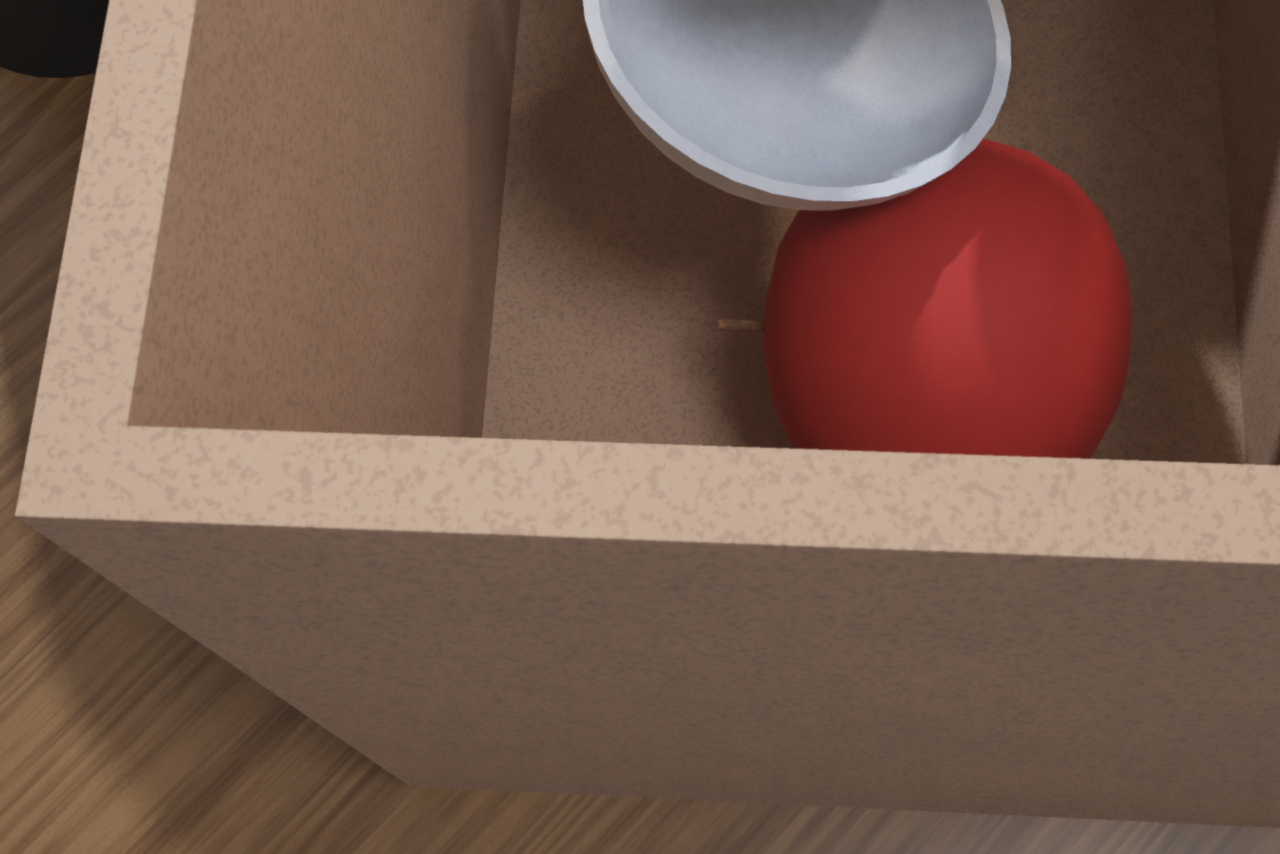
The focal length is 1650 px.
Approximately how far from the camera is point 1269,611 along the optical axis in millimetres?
176

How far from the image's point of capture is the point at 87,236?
0.577 ft

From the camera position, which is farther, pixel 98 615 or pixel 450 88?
pixel 98 615

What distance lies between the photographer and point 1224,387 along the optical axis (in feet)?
1.29

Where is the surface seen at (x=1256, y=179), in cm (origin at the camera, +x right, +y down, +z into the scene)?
(14.4, -5.8, 38.5)

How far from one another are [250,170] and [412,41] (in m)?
0.10

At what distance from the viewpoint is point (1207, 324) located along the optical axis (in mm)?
397

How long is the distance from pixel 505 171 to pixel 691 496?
0.27 m

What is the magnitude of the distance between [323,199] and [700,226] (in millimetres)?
181

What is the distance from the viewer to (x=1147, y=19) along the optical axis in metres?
0.43

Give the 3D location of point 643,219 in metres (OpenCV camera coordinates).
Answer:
(0.001, -0.052, 0.414)

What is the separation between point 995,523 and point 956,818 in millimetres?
221

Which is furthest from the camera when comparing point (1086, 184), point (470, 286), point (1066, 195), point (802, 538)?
point (1086, 184)

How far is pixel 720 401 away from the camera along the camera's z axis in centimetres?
39.7

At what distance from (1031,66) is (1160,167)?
42 mm

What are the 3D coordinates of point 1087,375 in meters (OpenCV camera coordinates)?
(0.087, -0.010, 0.323)

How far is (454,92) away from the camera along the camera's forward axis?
1.133ft

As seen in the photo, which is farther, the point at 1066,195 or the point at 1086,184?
the point at 1086,184

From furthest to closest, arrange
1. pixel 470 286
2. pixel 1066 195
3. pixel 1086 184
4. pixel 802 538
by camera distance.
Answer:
pixel 1086 184, pixel 470 286, pixel 1066 195, pixel 802 538

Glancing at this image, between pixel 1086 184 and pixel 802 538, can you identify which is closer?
pixel 802 538

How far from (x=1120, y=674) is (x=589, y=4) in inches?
6.59

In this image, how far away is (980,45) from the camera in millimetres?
334

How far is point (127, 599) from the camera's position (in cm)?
39.1
